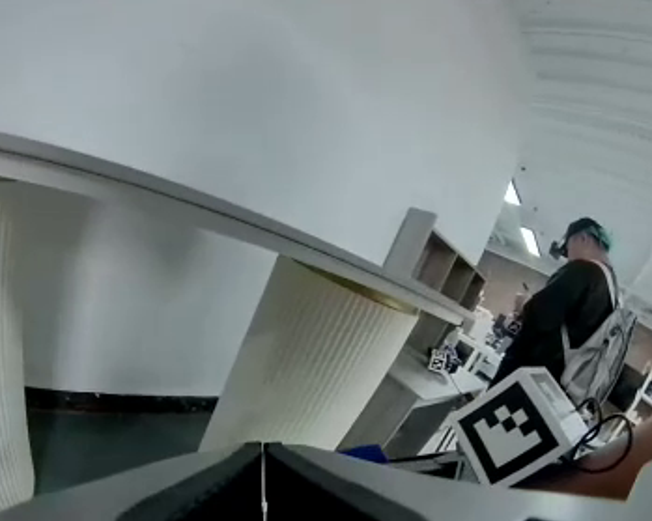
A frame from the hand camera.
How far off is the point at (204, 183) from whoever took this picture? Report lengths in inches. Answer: Somewhere near 26.9 inches.
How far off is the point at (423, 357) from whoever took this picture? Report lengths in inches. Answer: Somewhere near 58.2 inches.
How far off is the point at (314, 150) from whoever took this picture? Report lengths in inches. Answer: Somewhere near 33.7 inches.
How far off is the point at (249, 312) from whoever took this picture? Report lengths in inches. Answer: Somewhere near 35.3 inches.
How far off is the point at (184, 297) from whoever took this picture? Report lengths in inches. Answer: Somewhere near 29.0 inches.
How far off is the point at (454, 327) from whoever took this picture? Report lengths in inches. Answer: Somewhere near 62.3 inches.
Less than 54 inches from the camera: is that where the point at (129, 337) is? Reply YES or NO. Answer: YES
